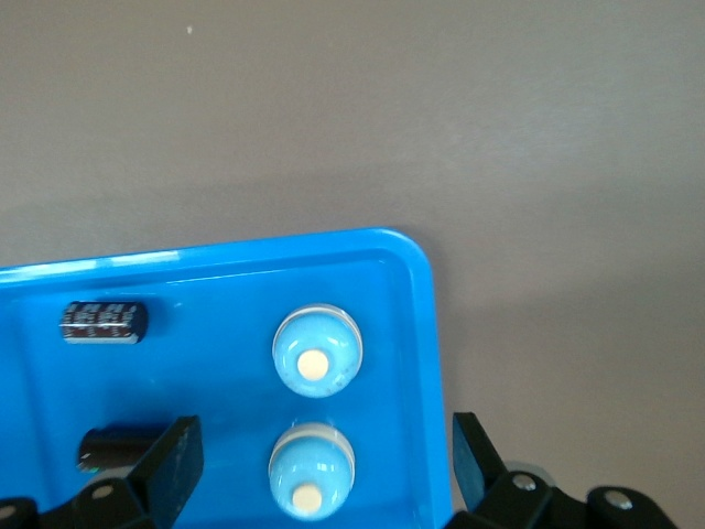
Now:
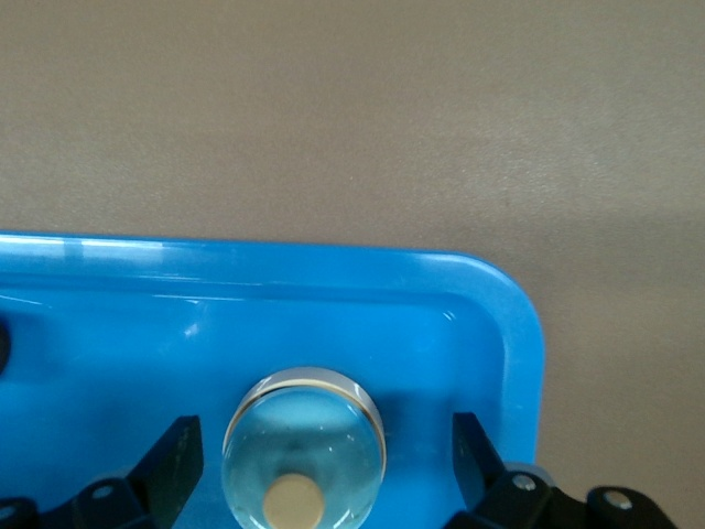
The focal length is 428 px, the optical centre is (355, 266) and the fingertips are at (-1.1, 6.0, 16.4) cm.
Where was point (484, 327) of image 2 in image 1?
[401, 266]
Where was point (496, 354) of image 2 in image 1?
[407, 280]
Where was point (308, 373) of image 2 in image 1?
[314, 305]
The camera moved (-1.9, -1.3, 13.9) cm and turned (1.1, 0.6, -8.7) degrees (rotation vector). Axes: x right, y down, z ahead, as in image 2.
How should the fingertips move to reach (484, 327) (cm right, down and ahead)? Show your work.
Same point in image 1: (401, 266)
Lens distortion: small
Without the rotation = (401, 266) rotated by (-1.1, -0.6, 8.7) degrees = (395, 281)
Shift in x = 395 - 484 = -89 px
Pixels from centre = 395 - 355 = 40 px
Depth = (focal length * move right - pixels from centre * move ahead) / shift = (428 * (-1.9) - 40 * 13.9) / (-89) = (-813.2 - 556) / (-89) = -1369.2 / (-89) = 15.4 cm
Right of the camera = (x - centre x) * depth / focal length = (484 - 355) * 15.4 / 428 = 4.6 cm
Down from the camera = (y - centre y) * depth / focal length = (327 - 266) * 15.4 / 428 = 2.2 cm
Offset = (right, down, depth) - fingertips = (4.6, 2.2, 15.4) - (-1.1, 6.0, 16.4) = (5.7, -3.8, -1.0) cm
If I closed now, would that point be between the fingertips? no
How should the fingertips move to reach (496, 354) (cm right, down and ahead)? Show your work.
Same point in image 1: (407, 280)
Lens distortion: small
Without the rotation = (407, 280) rotated by (-1.1, -0.6, 8.7) degrees = (399, 296)
Shift in x = 399 - 496 = -97 px
Pixels from centre = 399 - 355 = 44 px
Depth = (focal length * move right - pixels from centre * move ahead) / shift = (428 * (-1.9) - 44 * 13.9) / (-97) = (-813.2 - 611.6) / (-97) = -1424.8 / (-97) = 14.7 cm
Right of the camera = (x - centre x) * depth / focal length = (496 - 355) * 14.7 / 428 = 4.8 cm
Down from the camera = (y - centre y) * depth / focal length = (354 - 266) * 14.7 / 428 = 3.0 cm
Offset = (right, down, depth) - fingertips = (4.8, 3.0, 14.7) - (-1.1, 6.0, 16.4) = (5.9, -3.0, -1.7) cm
If I closed now, would that point be between the fingertips? no
